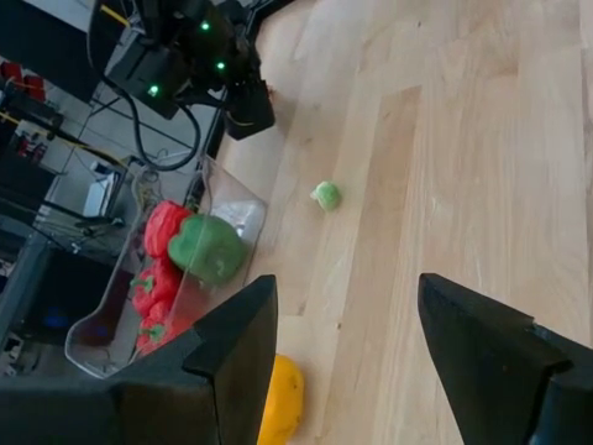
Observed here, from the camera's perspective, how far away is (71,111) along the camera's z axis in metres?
3.866

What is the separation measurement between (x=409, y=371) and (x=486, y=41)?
0.319m

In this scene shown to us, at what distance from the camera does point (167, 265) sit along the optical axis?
47.2 cm

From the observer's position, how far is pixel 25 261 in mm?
2185

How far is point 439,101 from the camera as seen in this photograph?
392mm

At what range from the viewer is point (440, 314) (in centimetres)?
8.9

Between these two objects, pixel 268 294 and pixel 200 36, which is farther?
pixel 200 36

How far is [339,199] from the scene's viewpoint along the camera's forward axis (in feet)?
1.402

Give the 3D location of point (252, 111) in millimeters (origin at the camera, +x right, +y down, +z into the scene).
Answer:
(-53, -135, 493)

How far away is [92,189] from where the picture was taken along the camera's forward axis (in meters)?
3.145

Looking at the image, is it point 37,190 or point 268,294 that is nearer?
point 268,294

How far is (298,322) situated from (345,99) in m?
0.275

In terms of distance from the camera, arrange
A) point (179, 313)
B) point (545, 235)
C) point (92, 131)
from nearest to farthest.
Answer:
point (545, 235) → point (179, 313) → point (92, 131)

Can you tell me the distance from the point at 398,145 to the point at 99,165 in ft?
10.923

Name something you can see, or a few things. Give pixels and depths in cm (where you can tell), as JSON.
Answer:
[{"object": "clear basket", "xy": [234, 213]}, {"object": "light wooden table", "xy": [529, 161], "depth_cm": 30.7}, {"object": "yellow-orange fruit", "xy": [279, 396], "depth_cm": 32.3}]

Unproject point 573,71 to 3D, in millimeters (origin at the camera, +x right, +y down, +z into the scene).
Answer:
(224, -122, 314)

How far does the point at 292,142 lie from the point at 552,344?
48.6cm

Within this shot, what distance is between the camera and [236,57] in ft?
1.553
